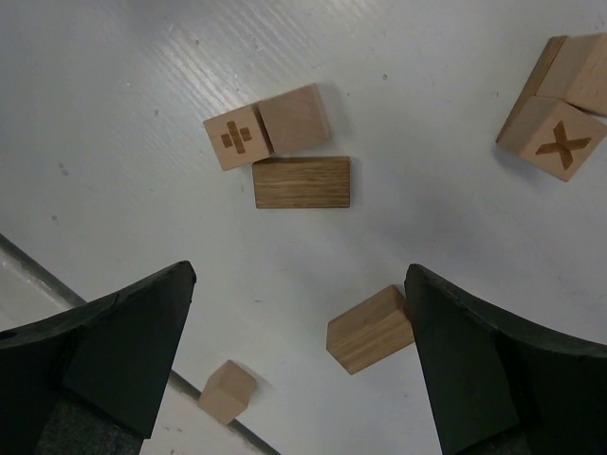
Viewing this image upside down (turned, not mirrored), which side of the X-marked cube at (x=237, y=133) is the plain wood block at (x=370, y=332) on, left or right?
left
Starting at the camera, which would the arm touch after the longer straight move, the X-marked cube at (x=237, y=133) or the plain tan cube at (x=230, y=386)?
the plain tan cube
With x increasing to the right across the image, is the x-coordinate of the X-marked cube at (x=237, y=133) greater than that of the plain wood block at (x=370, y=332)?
no
